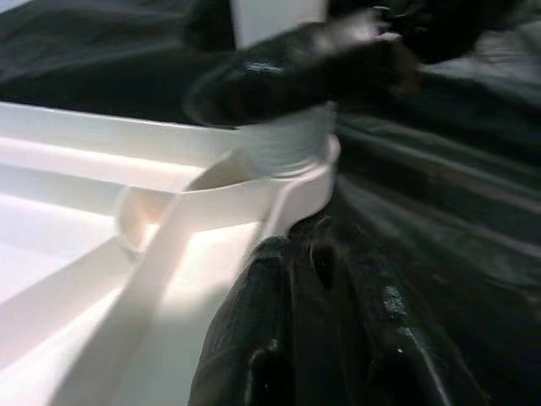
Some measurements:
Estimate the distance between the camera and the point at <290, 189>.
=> Around 0.174 m
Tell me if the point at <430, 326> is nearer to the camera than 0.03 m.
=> No
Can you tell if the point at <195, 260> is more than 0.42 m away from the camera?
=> No
